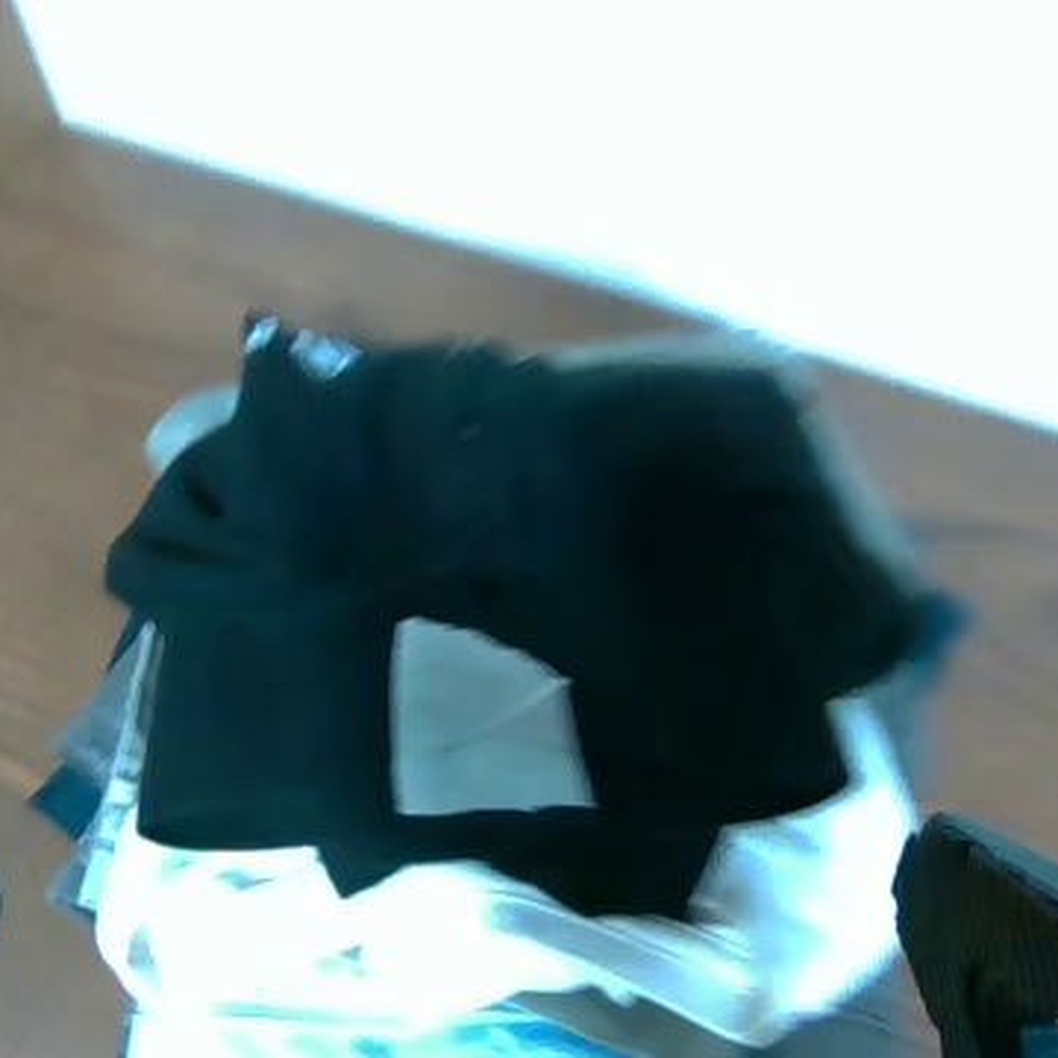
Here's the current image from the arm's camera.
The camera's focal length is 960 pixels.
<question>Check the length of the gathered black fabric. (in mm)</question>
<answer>242 mm</answer>
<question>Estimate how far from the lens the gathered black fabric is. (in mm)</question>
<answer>301 mm</answer>
